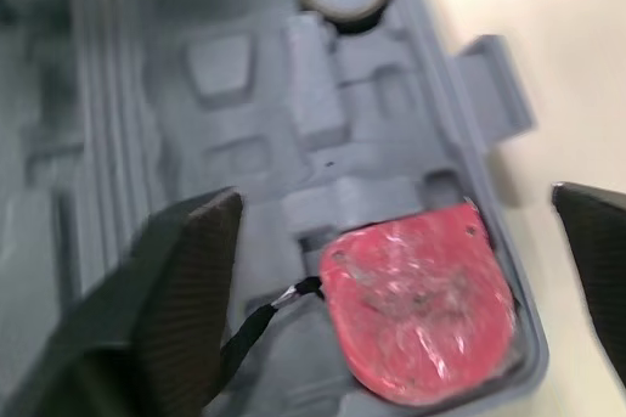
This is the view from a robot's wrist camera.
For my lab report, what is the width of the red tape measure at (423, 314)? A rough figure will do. 0.06 metres.
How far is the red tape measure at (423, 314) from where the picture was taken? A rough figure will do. 0.15 metres.
